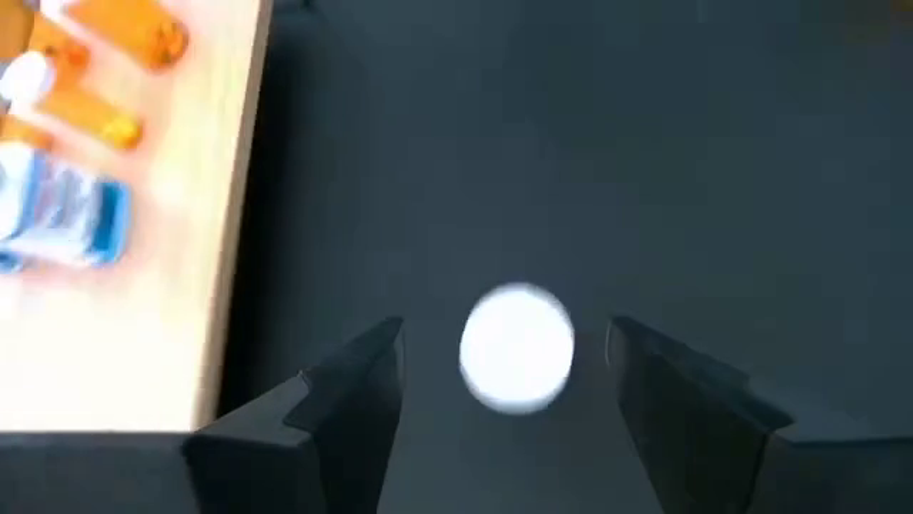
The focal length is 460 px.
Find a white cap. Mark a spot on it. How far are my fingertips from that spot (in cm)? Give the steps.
Where the fingertips would meet: at (503, 342), depth ≈ 11.0 cm
White cap: at (518, 333), depth ≈ 19.0 cm
Forward = object depth − fingertip depth = 19.0 − 11.0 = 8.0 cm
Right of the fingertips ≈ 1.4 cm
Down from the fingertips ≈ 1.0 cm
Total distance = √(forward² + right² + down²) = √(8.0² + 1.4² + 1.0²) = 8.2 cm
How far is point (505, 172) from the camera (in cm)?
28.1
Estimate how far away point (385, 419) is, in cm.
9.0
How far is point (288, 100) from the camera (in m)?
0.332
